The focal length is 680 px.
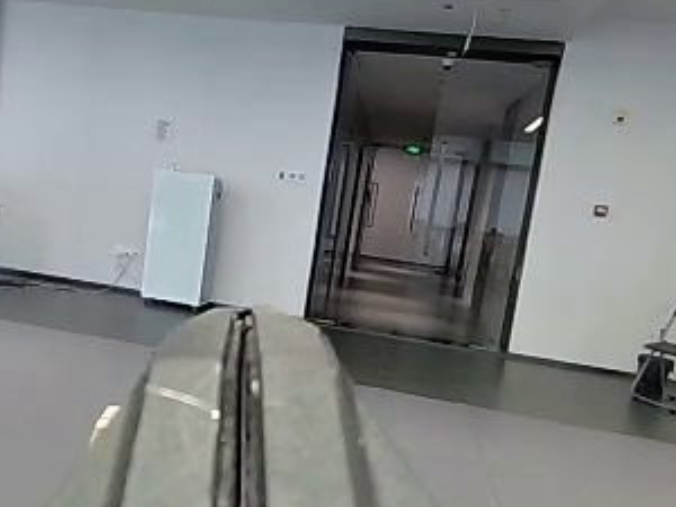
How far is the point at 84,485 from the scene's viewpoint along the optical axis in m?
0.065

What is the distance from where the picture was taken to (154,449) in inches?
2.60

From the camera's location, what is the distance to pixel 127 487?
0.205 ft

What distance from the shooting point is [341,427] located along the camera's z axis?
2.81 inches

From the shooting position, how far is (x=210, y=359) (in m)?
0.079

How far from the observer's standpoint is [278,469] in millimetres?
65

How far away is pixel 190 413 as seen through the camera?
0.071 meters

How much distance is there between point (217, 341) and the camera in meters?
0.083
